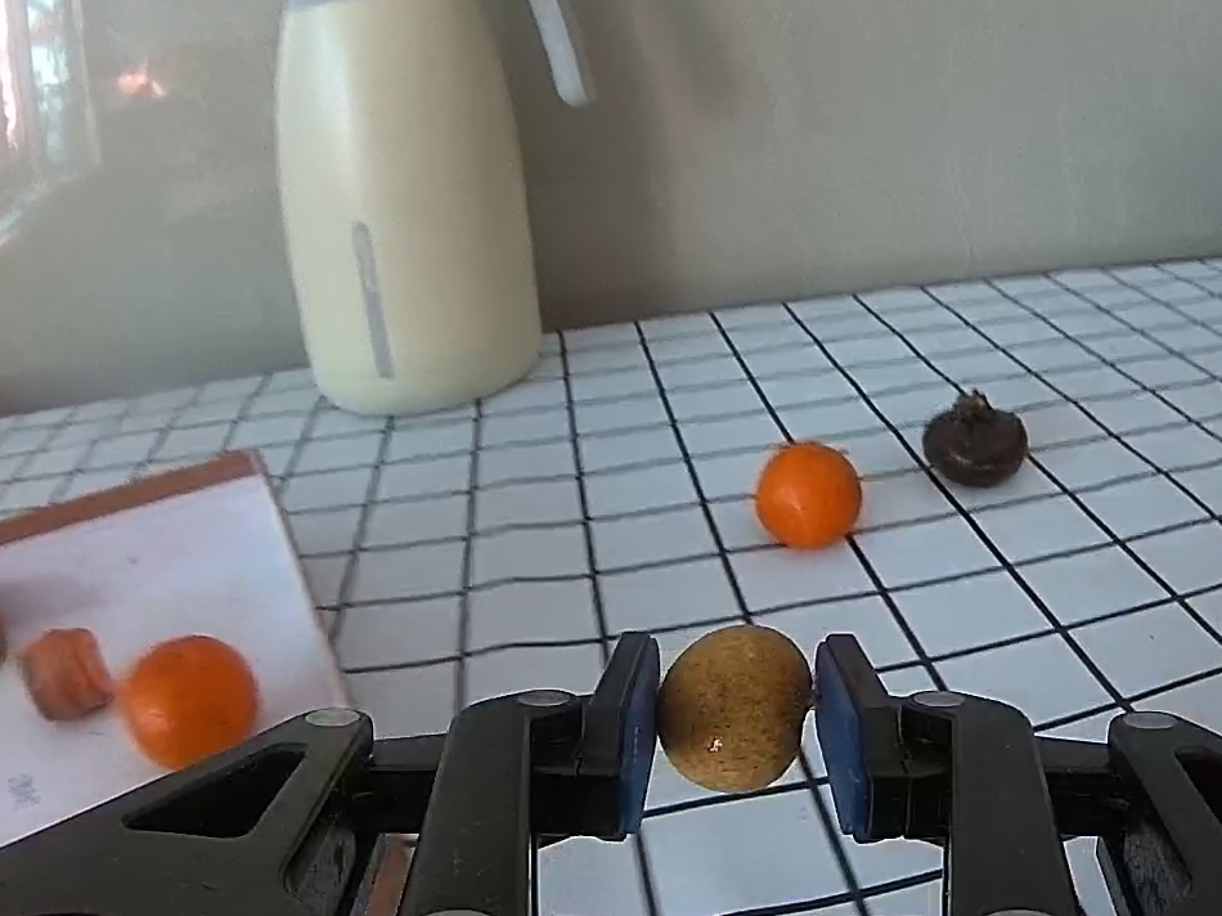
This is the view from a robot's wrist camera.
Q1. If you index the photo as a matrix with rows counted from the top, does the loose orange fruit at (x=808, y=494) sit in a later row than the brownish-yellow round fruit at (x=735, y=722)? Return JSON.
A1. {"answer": "no"}

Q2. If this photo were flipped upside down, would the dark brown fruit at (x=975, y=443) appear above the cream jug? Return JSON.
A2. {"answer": "yes"}

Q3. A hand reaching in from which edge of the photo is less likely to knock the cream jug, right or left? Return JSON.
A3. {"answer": "right"}

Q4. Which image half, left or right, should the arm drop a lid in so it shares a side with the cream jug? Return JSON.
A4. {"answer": "left"}

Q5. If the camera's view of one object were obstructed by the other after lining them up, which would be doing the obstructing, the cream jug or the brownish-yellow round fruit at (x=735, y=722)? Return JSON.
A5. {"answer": "the brownish-yellow round fruit"}

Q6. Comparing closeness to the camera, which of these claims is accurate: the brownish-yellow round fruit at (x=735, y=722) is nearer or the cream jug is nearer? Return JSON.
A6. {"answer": "the brownish-yellow round fruit is nearer"}

